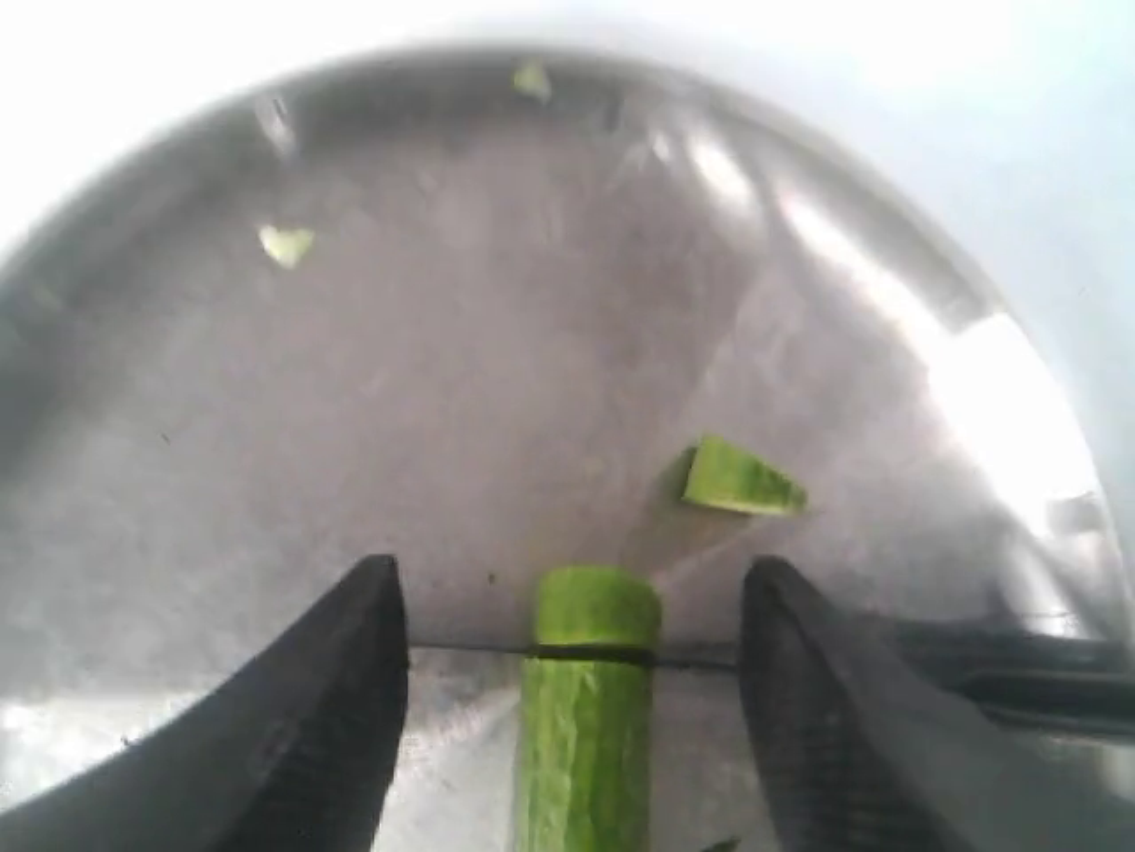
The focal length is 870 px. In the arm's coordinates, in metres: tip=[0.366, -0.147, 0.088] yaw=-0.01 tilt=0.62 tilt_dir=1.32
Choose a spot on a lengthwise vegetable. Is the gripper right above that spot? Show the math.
Lengthwise vegetable: at (586, 728)
Where the gripper would land: (517, 612)
Gap right in the picture ≈ 0.009 m
Gap up in the picture ≈ -0.020 m
Picture right, in the arm's axes = (cos(yaw), sin(yaw)) = (cos(-0.01), sin(-0.01)) = (1.000, -0.010)
Picture up, in the arm's axes = (-sin(yaw), cos(yaw)) = (0.010, 1.000)
Move = gap right × picture right + gap up × picture up = 0.009 × (1.000, -0.010) + (-0.020) × (0.010, 1.000) = (0.009, -0.020) m
New position = tip + move = (0.366, -0.147) + (0.009, -0.020) = (0.375, -0.167) m
Distance to move = √(0.009² + (-0.020)²) = 0.022 m
Lined up (within 0.02 m)? 0.022 ≥ 0.02, so no
